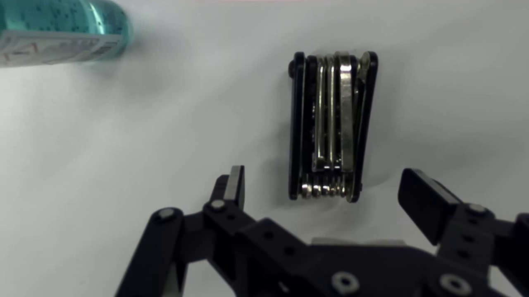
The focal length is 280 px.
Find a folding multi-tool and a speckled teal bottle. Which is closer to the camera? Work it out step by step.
Folding multi-tool: at (330, 123), depth ≈ 15.1 cm
Speckled teal bottle: at (61, 18), depth ≈ 11.7 cm
Comparison: 11.7 < 15.1
Closer: speckled teal bottle
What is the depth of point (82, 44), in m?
0.13
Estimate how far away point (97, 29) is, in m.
0.14
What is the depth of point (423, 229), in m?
0.14
